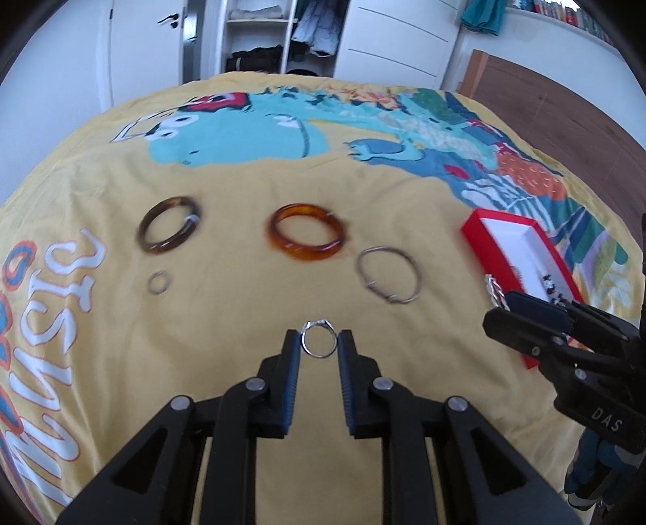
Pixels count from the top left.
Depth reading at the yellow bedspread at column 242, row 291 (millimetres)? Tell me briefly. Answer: Maybe 191 millimeters.
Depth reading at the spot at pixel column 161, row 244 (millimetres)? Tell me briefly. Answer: Maybe 202 millimeters.
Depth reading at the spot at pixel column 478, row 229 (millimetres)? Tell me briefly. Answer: Maybe 256 millimeters.
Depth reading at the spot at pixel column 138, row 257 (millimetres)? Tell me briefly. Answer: Maybe 194 millimeters.
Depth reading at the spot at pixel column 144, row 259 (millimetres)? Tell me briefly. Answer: Maybe 194 millimeters.
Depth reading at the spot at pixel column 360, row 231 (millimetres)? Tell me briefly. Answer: Maybe 259 millimeters.
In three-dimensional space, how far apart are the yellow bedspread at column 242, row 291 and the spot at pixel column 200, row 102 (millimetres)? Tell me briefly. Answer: It comes to 609 millimeters.
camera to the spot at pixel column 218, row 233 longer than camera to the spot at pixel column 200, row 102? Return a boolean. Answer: false
